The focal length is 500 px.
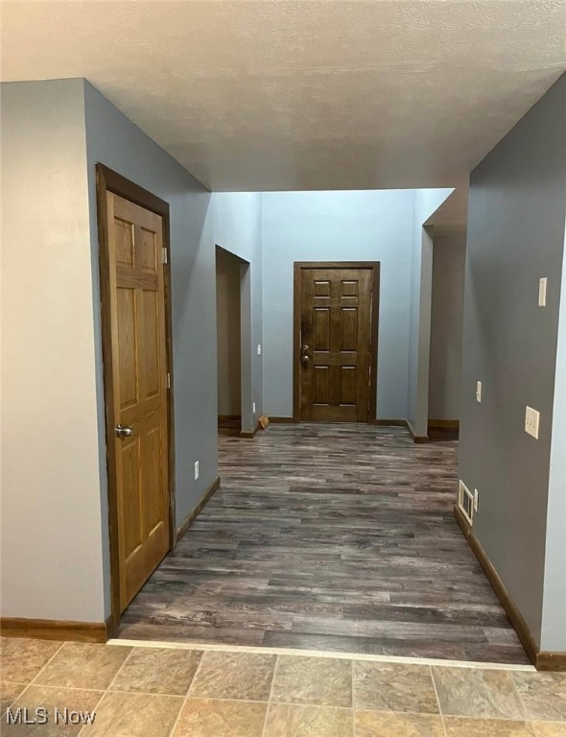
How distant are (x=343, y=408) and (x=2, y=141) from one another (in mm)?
5190

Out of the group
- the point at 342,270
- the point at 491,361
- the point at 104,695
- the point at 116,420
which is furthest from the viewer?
the point at 342,270

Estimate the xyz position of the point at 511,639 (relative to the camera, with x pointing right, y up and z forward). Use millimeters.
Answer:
(1039, -1231, 2273)

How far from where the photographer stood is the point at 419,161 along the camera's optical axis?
3.04m

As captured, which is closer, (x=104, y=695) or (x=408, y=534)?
(x=104, y=695)

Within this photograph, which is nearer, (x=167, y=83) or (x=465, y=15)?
(x=465, y=15)

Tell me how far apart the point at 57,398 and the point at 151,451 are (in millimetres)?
780

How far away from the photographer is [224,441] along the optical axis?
5.77 meters

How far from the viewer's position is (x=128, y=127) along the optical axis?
238cm

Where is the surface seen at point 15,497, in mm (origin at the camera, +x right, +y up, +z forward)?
(-1172, -566, 2195)

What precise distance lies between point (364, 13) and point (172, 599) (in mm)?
2655

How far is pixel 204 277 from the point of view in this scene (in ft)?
12.4

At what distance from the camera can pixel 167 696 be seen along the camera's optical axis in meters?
1.93

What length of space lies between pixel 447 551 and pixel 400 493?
39.1 inches

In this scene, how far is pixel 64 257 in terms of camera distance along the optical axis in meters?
2.06

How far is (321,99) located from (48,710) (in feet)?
8.71

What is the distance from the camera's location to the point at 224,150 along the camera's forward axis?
284 cm

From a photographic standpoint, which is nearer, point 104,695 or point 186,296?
point 104,695

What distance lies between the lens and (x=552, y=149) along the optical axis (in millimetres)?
2031

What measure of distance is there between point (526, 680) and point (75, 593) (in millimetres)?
1926

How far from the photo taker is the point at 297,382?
6598 mm

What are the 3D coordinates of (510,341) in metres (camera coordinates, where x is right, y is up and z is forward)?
(1.13, 0.14, 2.48)

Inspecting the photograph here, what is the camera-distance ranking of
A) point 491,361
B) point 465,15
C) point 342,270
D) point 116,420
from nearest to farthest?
point 465,15 < point 116,420 < point 491,361 < point 342,270
